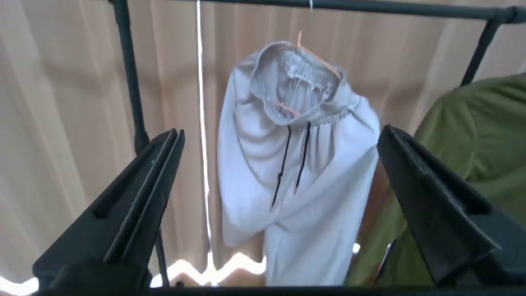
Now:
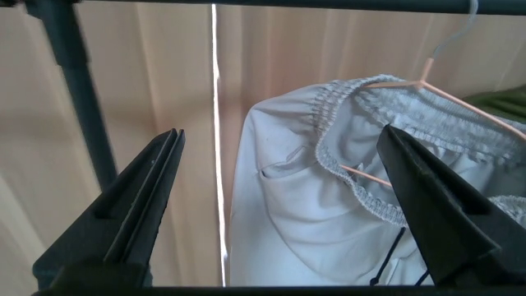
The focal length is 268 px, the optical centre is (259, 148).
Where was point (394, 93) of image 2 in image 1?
[290, 52]
